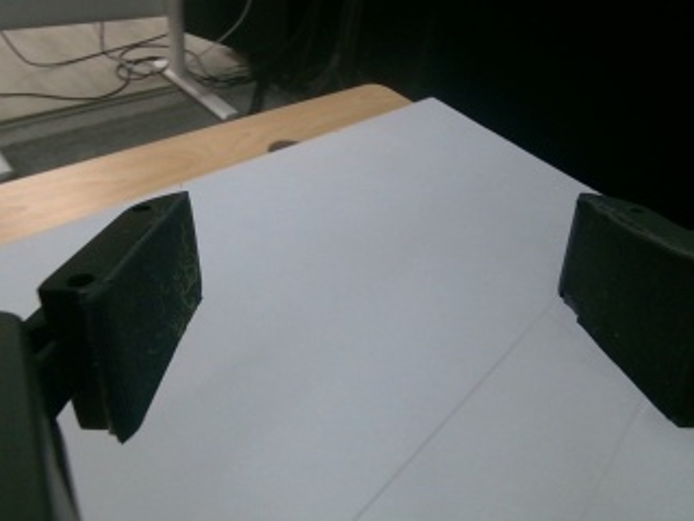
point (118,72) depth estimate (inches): 76.8
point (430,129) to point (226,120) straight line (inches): 54.2
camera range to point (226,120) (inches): 71.0
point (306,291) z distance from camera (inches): 14.2
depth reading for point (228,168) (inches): 18.0
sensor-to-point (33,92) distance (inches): 68.0
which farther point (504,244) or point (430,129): point (430,129)
